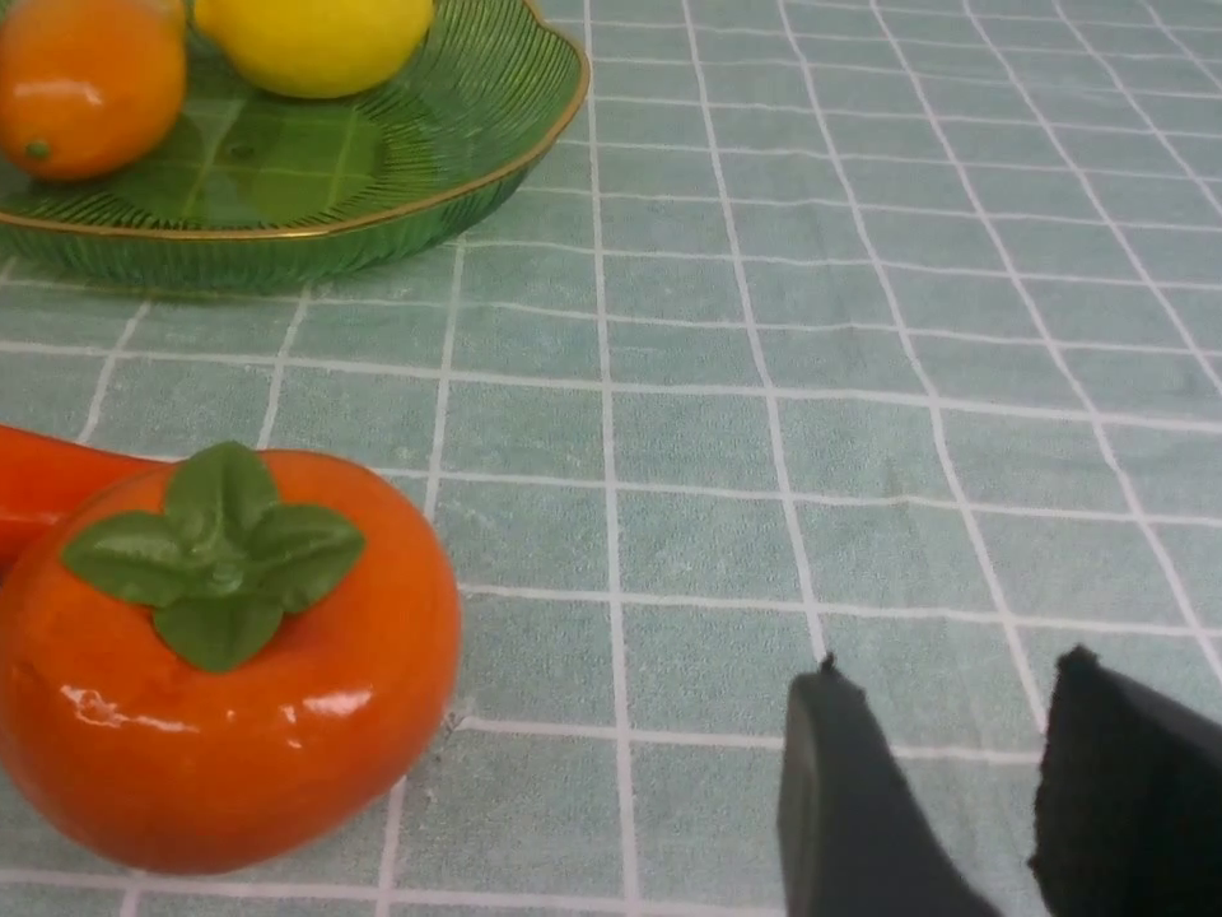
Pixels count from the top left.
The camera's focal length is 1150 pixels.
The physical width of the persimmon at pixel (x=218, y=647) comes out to 8.8 cm.
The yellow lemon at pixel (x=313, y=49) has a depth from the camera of 43.5 cm.
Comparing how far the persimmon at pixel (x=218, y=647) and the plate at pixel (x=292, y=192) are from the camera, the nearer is the persimmon.
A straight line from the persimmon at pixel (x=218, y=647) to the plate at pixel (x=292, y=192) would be 25.7 cm long.
